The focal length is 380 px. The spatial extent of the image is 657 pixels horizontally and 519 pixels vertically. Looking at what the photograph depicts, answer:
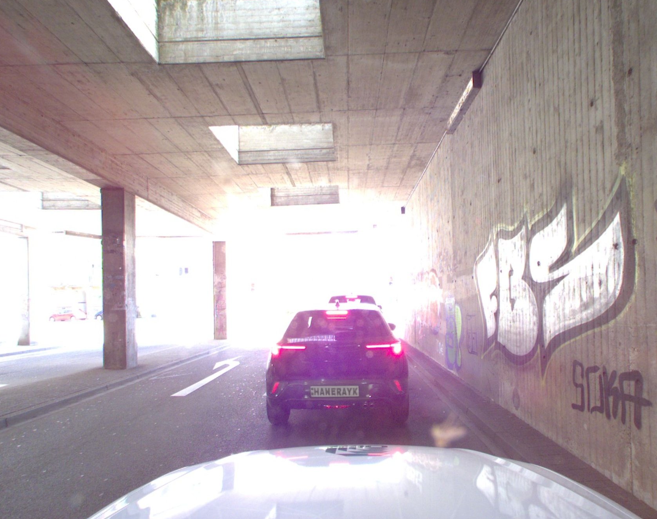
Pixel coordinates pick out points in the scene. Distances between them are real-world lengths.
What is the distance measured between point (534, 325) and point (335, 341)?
223 centimetres

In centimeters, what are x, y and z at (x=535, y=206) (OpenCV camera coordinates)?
(227, -56, 408)

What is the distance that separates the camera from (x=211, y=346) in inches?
512

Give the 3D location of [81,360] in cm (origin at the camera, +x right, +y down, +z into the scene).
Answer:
(-703, 290, 1107)

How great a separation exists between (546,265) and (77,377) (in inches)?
337

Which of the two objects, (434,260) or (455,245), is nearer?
(455,245)

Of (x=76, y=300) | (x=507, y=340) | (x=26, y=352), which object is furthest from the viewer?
(x=76, y=300)

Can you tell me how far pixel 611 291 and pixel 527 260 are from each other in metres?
1.41

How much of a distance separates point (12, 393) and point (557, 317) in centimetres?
807

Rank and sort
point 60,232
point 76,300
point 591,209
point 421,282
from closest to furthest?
1. point 591,209
2. point 421,282
3. point 60,232
4. point 76,300

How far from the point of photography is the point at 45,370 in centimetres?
954

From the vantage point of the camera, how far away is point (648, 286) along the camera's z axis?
2467 millimetres

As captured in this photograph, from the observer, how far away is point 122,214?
9.05 m

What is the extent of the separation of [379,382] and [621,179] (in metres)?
3.08

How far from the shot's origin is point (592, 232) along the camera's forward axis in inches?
122

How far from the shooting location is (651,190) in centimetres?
250

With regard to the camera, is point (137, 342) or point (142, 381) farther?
point (137, 342)

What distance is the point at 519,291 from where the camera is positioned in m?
4.42

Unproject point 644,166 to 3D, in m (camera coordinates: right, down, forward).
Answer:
(2.20, -0.63, 2.58)

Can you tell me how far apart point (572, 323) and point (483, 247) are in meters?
2.46

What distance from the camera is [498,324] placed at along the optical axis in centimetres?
503

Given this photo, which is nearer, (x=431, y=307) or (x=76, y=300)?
(x=431, y=307)

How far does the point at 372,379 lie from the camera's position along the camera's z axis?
4358mm
